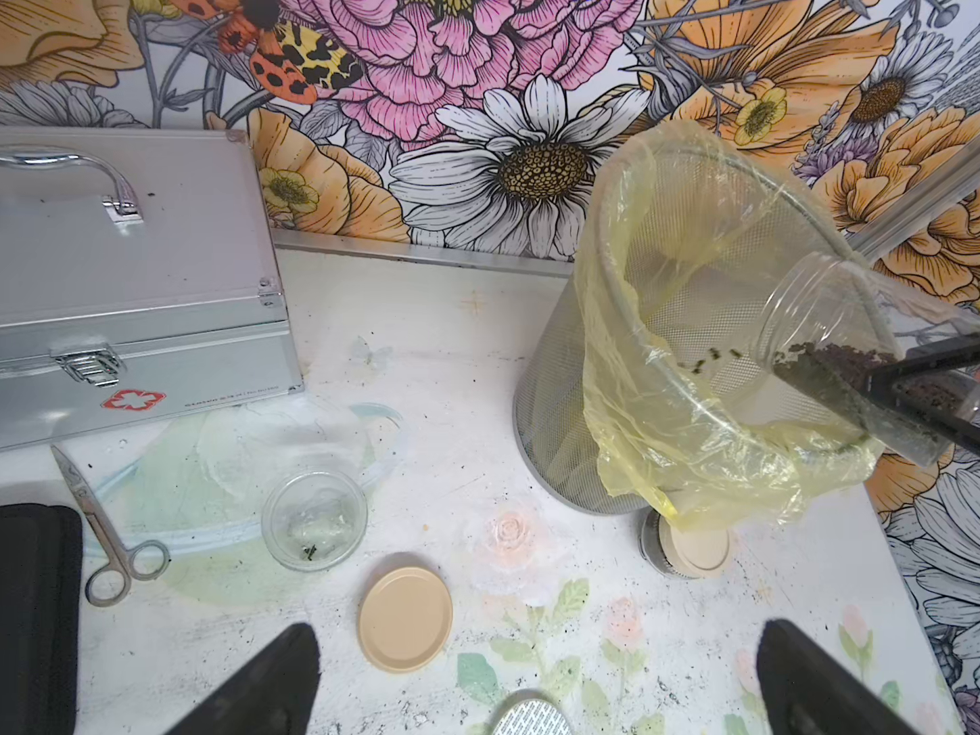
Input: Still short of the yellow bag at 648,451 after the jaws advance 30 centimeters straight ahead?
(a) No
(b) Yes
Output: a
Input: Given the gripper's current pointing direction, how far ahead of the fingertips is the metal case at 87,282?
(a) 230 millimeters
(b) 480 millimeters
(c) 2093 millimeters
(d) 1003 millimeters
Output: a
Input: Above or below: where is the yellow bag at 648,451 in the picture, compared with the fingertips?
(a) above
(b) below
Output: a
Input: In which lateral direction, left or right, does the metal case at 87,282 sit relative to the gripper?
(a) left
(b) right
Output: a
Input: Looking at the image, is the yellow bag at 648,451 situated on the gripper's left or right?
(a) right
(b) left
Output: a
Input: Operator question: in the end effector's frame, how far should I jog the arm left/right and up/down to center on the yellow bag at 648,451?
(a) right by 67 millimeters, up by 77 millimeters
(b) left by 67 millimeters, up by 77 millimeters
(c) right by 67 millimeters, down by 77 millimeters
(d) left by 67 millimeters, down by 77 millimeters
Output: c
